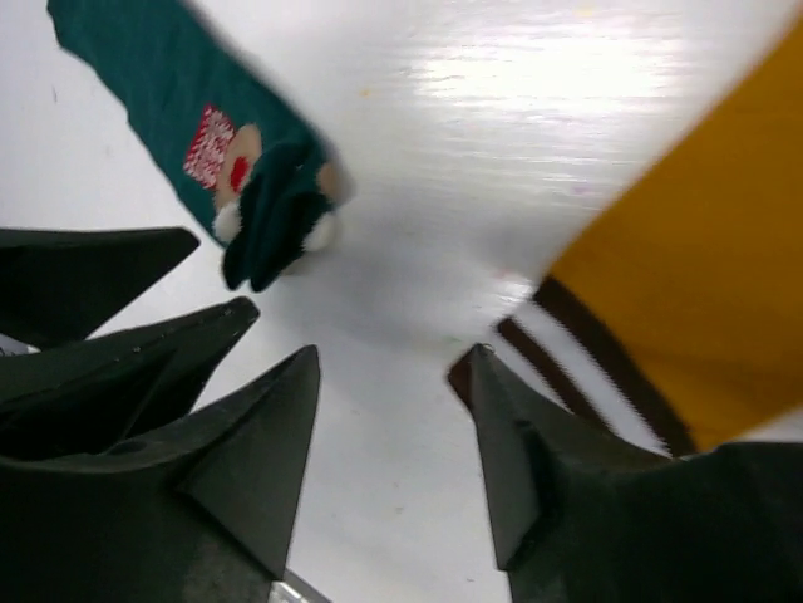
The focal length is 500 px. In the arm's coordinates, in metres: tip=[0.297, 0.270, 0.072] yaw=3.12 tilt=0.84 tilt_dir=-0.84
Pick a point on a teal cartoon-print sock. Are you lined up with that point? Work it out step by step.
Teal cartoon-print sock: pixel (134, 38)
Spot straight below the gripper: (490, 310)
Gap right in the picture ≈ -0.218 m
Gap up in the picture ≈ 0.120 m
Picture right, in the arm's axes = (cos(yaw), sin(yaw)) = (cos(3.12), sin(3.12)) = (-1.000, 0.022)
Picture up, in the arm's axes = (-sin(yaw), cos(yaw)) = (-0.022, -1.000)
Move = gap right × picture right + gap up × picture up = -0.218 × (-1.000, 0.022) + 0.120 × (-0.022, -1.000) = (0.215, -0.125) m
Target = tip + move = (0.297, 0.270) + (0.215, -0.125) = (0.512, 0.145) m
Distance to move = √(0.215² + (-0.125)²) = 0.249 m
Lined up (within 0.02 m)? 0.249 ≥ 0.02, so no
